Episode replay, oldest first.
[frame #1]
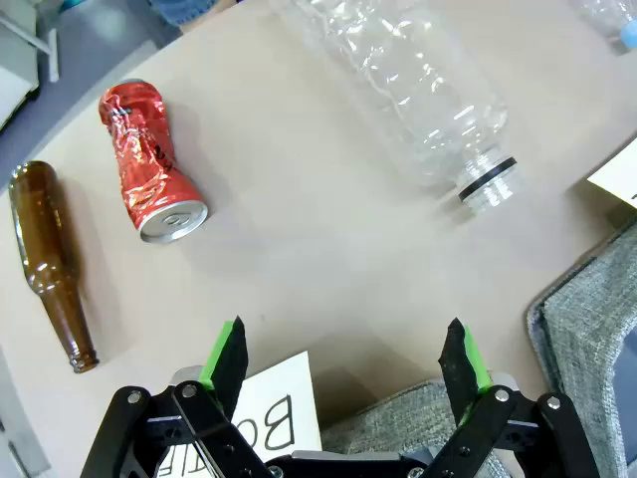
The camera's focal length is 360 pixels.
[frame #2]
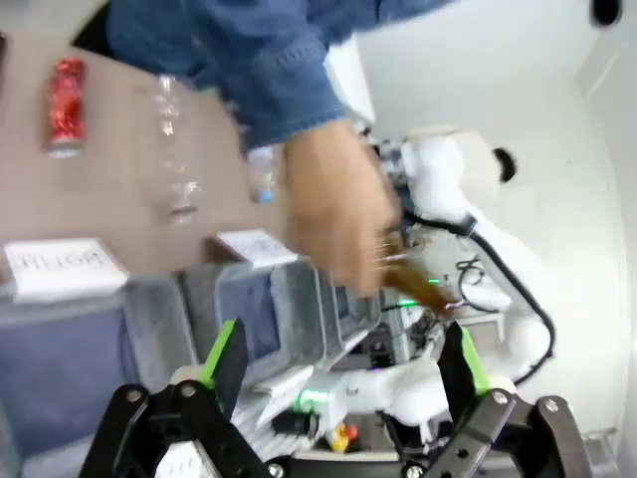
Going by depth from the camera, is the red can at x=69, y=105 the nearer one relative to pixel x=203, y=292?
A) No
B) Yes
B
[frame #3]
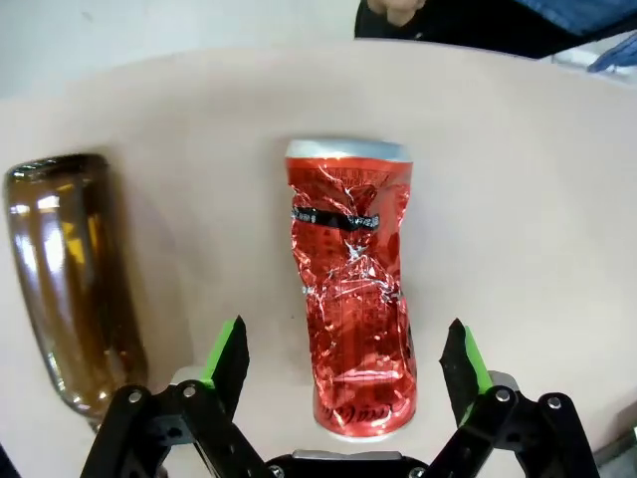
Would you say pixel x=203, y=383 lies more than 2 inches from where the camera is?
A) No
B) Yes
B
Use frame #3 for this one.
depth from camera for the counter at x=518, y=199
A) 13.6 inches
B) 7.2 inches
B
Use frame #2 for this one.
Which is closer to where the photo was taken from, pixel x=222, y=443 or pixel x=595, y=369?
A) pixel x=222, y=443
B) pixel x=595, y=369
A
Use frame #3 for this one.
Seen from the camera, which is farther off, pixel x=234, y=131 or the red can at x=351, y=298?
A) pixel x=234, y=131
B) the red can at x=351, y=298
A
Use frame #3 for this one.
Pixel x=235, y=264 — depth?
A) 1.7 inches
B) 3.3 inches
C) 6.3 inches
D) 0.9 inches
C
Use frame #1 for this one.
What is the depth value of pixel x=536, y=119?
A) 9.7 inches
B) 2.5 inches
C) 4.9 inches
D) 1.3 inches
A
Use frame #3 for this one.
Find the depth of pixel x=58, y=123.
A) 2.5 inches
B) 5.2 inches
B
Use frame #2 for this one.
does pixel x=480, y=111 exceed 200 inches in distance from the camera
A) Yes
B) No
B
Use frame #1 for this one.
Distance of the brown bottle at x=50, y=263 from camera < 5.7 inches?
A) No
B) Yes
A
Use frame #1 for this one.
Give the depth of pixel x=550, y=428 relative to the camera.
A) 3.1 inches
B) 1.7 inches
A
